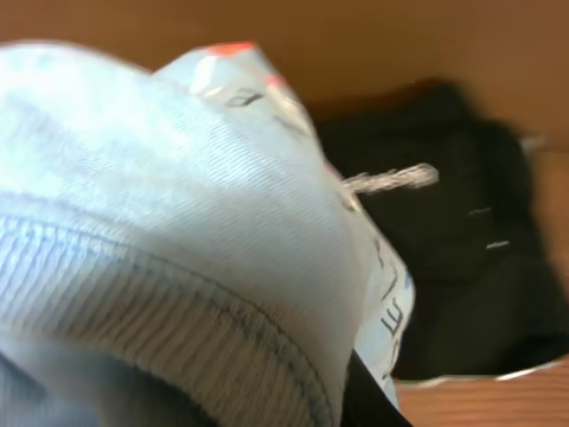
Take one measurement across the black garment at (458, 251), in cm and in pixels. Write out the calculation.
Real size ≈ 29.4 cm
Opposite edges: (407, 87), (497, 374)
Size in pixels = sqrt((497 - 407)^2 + (374 - 87)^2) = 301 px
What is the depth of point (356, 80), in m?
0.41
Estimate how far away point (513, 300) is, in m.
0.30
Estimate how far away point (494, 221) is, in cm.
30.9
